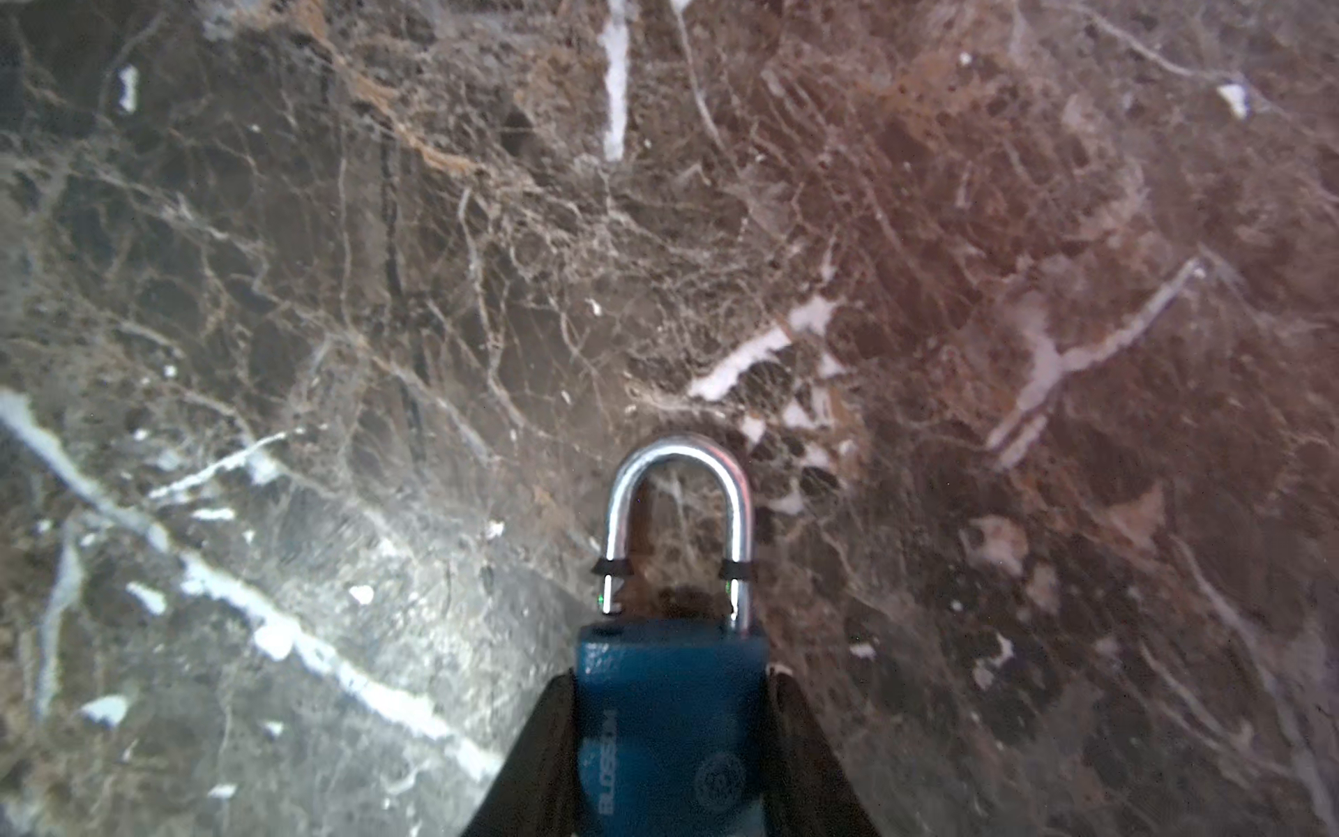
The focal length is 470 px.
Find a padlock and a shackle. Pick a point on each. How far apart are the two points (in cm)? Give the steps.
Padlock: pixel (671, 678), depth ≈ 8.6 cm
Shackle: pixel (685, 446), depth ≈ 10.1 cm
Offset across the image ≈ 4.0 cm
Depth offset = 10.1 - 8.6 = 1.5 cm
Total distance = √(offset across the image² + depth offset²) = √(4.0² + 1.5²) = 4.3 cm
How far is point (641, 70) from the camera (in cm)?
11.1
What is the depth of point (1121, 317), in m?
0.115
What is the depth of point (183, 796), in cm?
10.0
